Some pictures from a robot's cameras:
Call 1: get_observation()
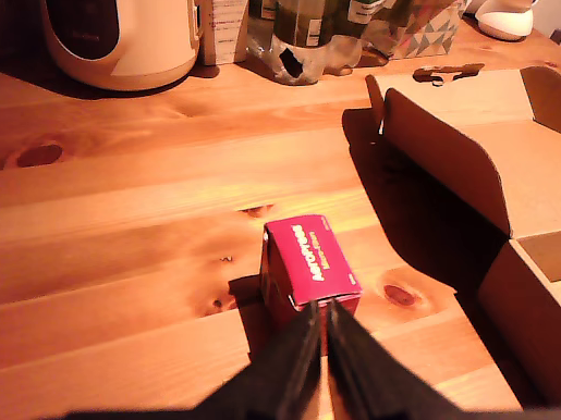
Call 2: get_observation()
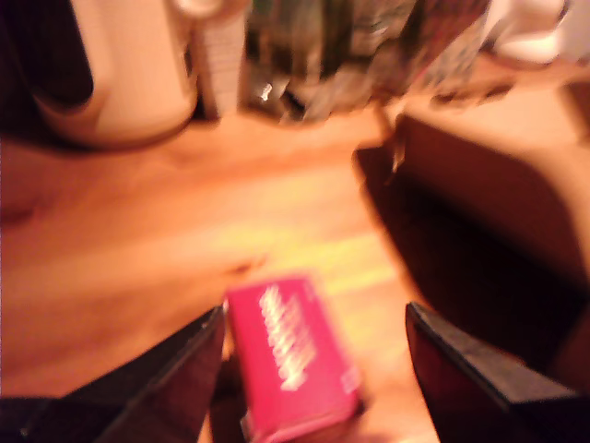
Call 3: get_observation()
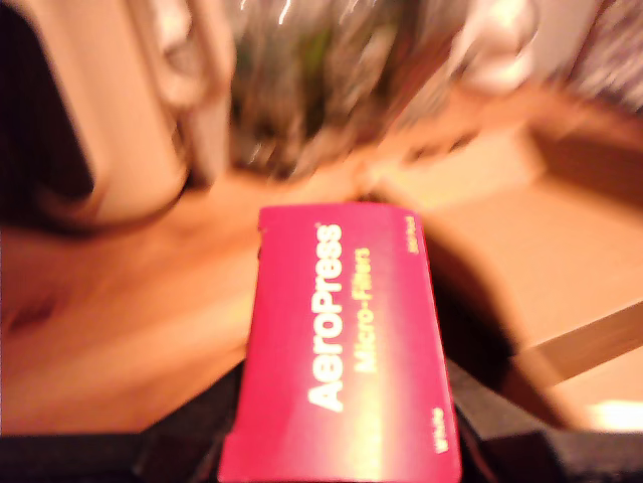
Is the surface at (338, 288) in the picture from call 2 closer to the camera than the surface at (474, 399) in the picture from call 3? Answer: Nope
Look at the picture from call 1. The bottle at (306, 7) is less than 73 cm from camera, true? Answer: Yep
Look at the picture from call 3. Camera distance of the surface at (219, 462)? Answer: 7.4 cm
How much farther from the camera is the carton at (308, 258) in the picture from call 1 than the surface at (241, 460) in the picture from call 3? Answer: 20.5 cm
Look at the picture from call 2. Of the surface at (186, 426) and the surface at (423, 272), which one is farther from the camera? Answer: The surface at (423, 272)
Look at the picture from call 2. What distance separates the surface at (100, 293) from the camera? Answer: 21.7 cm
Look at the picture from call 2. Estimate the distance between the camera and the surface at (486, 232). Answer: 24.6 cm
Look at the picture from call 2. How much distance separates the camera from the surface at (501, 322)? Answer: 20.2 cm
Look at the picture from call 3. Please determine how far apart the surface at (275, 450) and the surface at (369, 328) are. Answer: 2.7 cm
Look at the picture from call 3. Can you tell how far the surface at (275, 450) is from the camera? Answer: 7.4 cm
